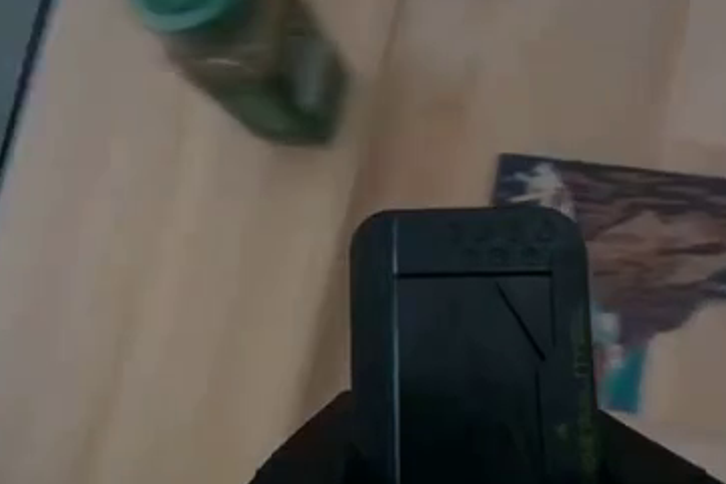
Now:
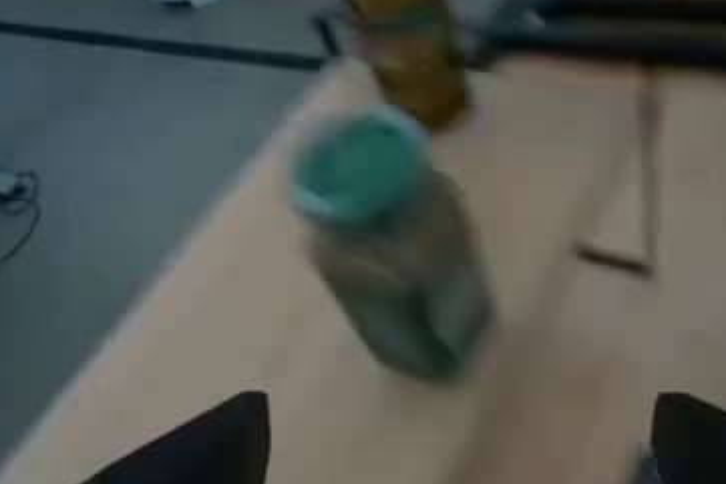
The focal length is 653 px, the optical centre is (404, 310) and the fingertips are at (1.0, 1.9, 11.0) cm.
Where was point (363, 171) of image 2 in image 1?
out of view
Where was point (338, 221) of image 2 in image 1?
[189, 29]
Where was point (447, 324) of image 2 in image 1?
[309, 94]
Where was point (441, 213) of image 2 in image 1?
[278, 0]
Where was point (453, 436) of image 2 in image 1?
[339, 186]
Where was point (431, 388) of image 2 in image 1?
[310, 151]
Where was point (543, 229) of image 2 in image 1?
out of view
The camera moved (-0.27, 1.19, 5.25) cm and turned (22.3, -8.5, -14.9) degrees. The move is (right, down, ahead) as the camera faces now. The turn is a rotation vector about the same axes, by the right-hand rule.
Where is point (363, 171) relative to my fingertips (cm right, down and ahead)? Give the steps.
In image 1: out of view, so can't triangulate
Estimated depth ≈ 18.6 cm
Right of the camera = (x - centre x) · depth / focal length = (363 - 404) · 18.6 / 653 = -1.2 cm
Down from the camera = (y - centre y) · depth / focal length = (171 - 310) · 18.6 / 653 = -4.0 cm
Offset = (right, down, depth) - fingertips = (-1.2, -4.0, 18.6) - (1.0, 1.9, 11.0) = (-2.2, -5.9, 7.6) cm
Between the fingers? no
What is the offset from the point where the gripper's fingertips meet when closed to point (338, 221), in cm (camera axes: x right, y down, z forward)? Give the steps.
In image 1: (189, 29)
Lens distortion: small
Without the rotation = (189, 29) rotated by (-22.3, 8.5, 14.9) degrees = (345, 273)
Shift in y = 273 - 221 = 52 px
Pixels from centre = 273 - 310 = -37 px
Depth = (focal length · move down - pixels from centre · move ahead) / shift = (653 · 1.19 - (-37) · 5.25) / 52 = (777.07 - (-194.25)) / 52 = 971.32 / 52 = 18.7 cm
Right of the camera = (x - centre x) · depth / focal length = (338 - 404) · 18.7 / 653 = -1.9 cm
Down from the camera = (y - centre y) · depth / focal length = (221 - 310) · 18.7 / 653 = -2.5 cm
Offset = (right, down, depth) - fingertips = (-1.9, -2.5, 18.7) - (1.0, 1.9, 11.0) = (-2.9, -4.4, 7.7) cm
Between the fingers? no
